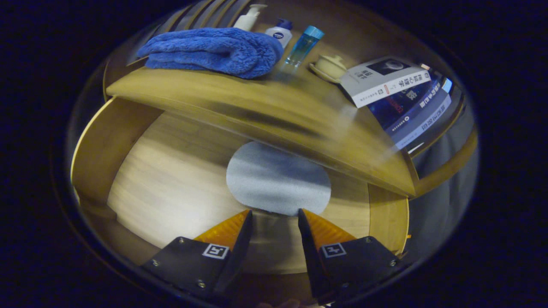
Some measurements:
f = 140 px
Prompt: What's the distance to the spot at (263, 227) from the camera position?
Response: 16 cm.

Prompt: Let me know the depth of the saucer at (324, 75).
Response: 25 cm.

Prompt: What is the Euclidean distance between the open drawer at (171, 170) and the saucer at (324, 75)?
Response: 35 cm.

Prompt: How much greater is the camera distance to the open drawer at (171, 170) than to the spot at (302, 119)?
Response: 3 cm.

